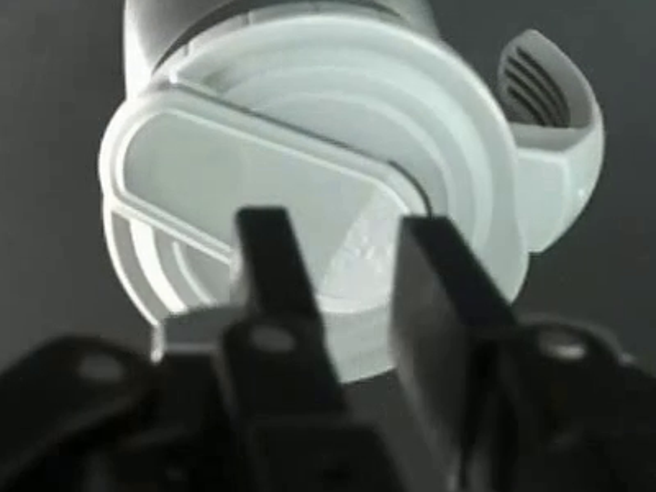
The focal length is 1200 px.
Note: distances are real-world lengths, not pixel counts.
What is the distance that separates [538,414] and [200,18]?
176mm

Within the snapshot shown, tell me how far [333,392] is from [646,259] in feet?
1.476

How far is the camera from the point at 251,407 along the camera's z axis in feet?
0.381

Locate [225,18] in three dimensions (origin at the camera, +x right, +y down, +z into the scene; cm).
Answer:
(-2.3, -5.0, 26.4)

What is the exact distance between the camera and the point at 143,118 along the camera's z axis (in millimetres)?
243

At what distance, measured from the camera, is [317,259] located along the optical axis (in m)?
0.259

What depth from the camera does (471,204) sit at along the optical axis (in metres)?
0.261

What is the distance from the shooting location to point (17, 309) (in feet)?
1.737

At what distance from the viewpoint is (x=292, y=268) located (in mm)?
152

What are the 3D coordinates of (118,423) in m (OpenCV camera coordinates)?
(-0.020, 0.017, 0.115)

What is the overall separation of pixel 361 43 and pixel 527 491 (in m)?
0.131

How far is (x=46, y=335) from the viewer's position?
0.537 meters

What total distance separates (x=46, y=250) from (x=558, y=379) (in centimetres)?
41.5

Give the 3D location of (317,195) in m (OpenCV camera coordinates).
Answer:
(-0.003, -0.010, 0.251)

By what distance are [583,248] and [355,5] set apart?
0.304 meters

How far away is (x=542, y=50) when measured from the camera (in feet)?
1.213

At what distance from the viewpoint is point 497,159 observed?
25.7 cm
